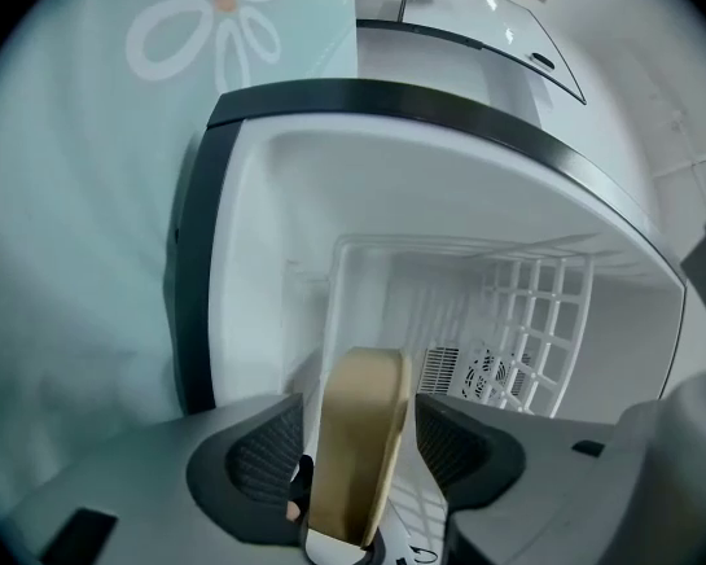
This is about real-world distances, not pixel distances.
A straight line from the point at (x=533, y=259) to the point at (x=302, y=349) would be 0.226 m long.
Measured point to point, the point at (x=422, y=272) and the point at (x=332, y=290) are 0.125 m apart.
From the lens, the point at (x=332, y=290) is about 0.245 m away.
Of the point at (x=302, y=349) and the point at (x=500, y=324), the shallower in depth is the point at (x=302, y=349).
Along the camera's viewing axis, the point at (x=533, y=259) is 0.142 m out.
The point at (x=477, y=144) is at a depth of 0.054 m.
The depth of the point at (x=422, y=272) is 0.258 m.
